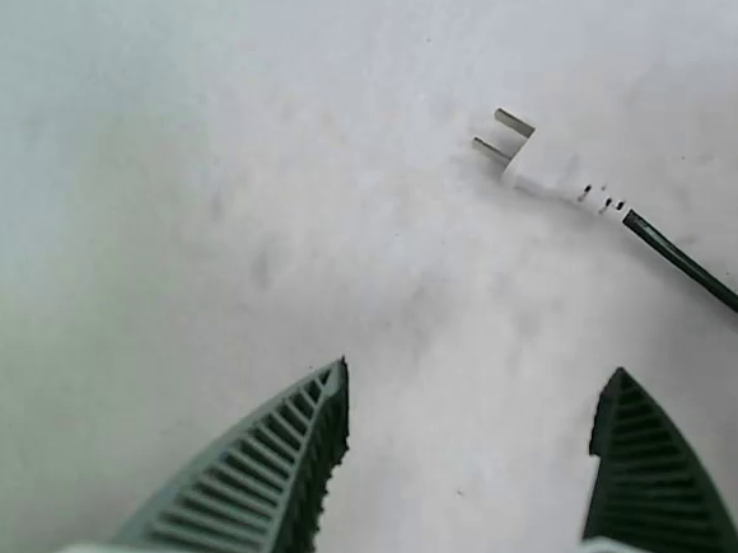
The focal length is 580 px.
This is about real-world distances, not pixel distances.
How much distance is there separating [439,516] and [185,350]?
83mm

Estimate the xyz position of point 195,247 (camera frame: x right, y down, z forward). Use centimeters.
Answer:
(-5.1, -0.9, 17.0)

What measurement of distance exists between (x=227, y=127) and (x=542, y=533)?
14.5 centimetres

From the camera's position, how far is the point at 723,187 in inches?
6.55

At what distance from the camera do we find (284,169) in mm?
173

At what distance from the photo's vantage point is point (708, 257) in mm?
163

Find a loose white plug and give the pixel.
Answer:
(554,169)

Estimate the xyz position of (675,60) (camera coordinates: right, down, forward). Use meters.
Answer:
(0.092, -0.065, 0.173)

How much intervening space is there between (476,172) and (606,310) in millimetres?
53

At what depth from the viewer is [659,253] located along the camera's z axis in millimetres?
162

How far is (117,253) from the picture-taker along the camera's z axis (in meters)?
0.17

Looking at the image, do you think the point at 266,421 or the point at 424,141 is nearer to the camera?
the point at 266,421

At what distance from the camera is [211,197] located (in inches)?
6.79

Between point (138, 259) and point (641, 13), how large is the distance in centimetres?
16.9

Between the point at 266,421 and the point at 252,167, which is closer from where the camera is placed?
the point at 266,421

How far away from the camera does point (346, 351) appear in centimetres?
16.3

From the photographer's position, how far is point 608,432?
10.4 centimetres
